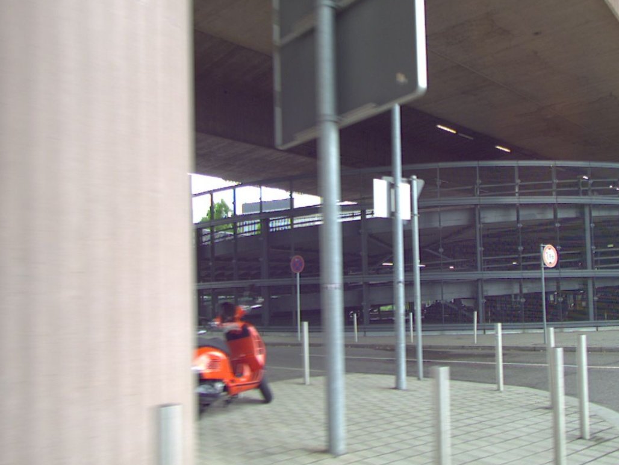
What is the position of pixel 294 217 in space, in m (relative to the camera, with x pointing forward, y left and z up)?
(23.39, 0.60, 0.55)

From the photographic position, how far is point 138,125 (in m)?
3.65

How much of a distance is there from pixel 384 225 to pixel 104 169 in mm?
19379

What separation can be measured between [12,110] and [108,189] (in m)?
0.64

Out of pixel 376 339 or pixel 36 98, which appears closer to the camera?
pixel 36 98

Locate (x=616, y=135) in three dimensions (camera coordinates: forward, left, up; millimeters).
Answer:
(29659, -14854, 4477)

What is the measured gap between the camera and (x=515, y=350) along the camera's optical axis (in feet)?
50.7

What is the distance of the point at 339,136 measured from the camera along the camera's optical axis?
17.0ft

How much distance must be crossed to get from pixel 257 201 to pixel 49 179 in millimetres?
20838

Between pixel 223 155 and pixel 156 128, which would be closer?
pixel 156 128

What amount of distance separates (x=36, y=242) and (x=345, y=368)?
30.5 feet

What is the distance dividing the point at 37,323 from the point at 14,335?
0.44ft

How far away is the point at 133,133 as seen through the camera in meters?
3.64

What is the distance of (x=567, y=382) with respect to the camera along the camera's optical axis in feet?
30.8

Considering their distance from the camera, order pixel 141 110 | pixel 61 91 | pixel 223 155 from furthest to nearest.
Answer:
1. pixel 223 155
2. pixel 141 110
3. pixel 61 91

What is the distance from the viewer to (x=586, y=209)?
22.4 meters

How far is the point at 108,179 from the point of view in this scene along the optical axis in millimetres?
3478

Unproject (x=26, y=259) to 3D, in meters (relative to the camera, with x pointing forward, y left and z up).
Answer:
(3.23, 1.55, -0.14)

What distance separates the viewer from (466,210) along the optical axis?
22150 millimetres

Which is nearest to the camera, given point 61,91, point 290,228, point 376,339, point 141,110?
point 61,91

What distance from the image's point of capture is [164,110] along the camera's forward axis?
390cm

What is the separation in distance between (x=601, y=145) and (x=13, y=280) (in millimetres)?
33176
